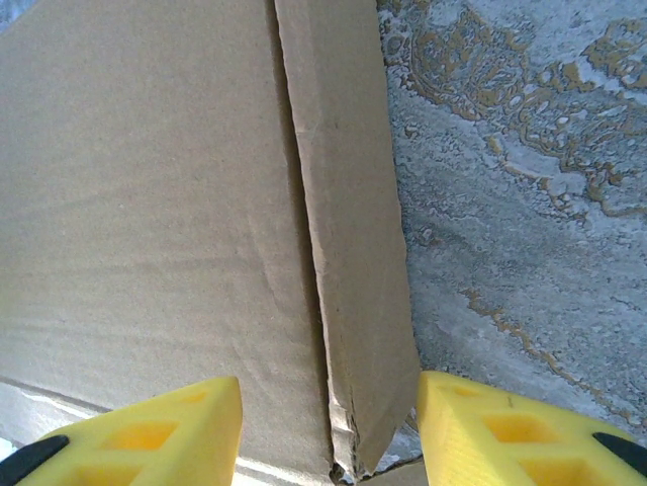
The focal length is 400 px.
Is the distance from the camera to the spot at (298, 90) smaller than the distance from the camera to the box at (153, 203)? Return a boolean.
true

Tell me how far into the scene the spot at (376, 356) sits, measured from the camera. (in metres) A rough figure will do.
0.11 metres

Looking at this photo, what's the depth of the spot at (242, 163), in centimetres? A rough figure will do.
11 centimetres

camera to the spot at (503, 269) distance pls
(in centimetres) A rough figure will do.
12 centimetres

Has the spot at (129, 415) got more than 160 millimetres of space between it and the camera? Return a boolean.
false

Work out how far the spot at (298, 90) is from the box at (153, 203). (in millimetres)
76 millimetres

